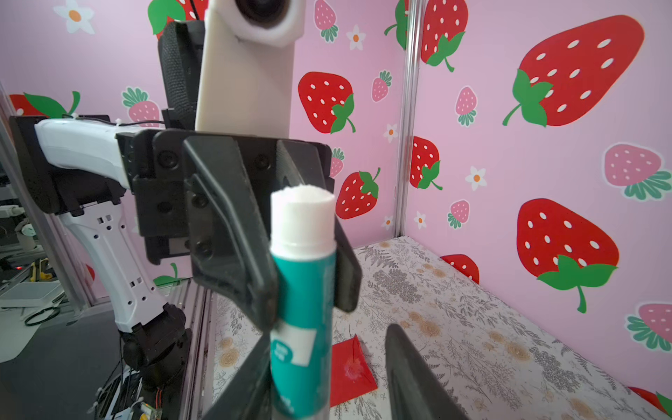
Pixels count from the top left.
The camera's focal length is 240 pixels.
* **tool tip to the slim teal cylinder:** 3.1 cm
* **tool tip to the glue stick:** 2.9 cm
* **tool tip to the red envelope:** 44.8 cm
